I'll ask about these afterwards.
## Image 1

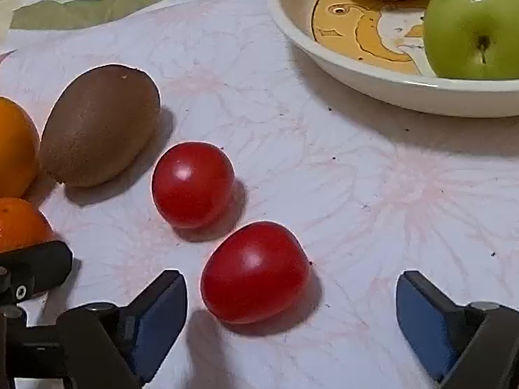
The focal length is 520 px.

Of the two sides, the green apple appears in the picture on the right.
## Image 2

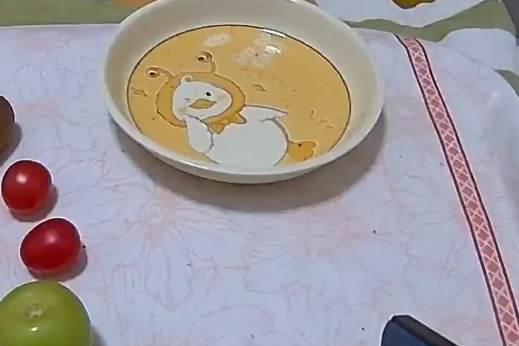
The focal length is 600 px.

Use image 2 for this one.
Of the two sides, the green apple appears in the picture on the left.
